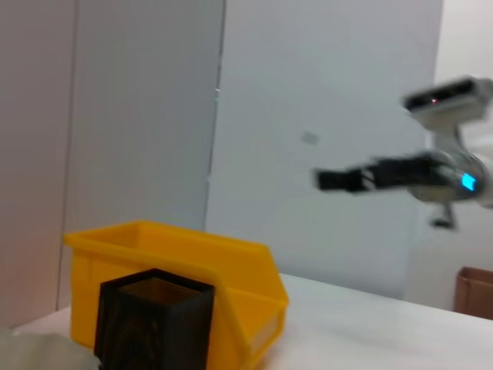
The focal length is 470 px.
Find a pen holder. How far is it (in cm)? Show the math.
Pixel: (155, 316)
Opposite edges: (97, 319), (211, 319)
Size in the image = 211 - 97 = 114 px
Real size: about 9.6 cm
Distance = focal length * real size / size in the image = 470 * 9.6 / 114 = 39.6 cm
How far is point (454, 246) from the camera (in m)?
2.70
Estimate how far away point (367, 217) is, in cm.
86.5
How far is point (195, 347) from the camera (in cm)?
40.3
